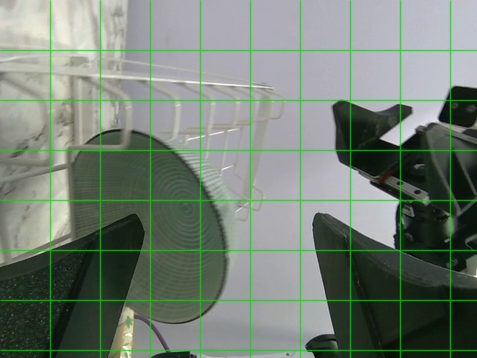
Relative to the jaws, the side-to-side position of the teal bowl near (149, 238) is 4.5 centimeters left.
